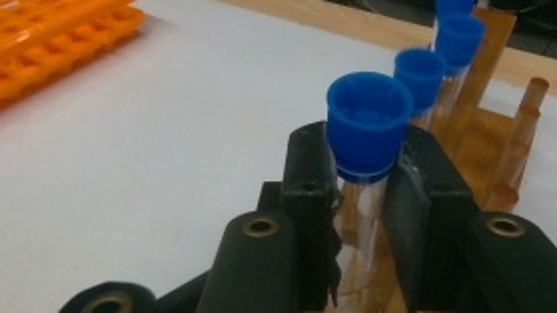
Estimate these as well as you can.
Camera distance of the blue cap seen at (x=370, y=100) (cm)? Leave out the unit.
8.8
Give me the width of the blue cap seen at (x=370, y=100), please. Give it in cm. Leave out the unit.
1.4
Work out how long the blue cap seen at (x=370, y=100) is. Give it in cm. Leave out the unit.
2.2
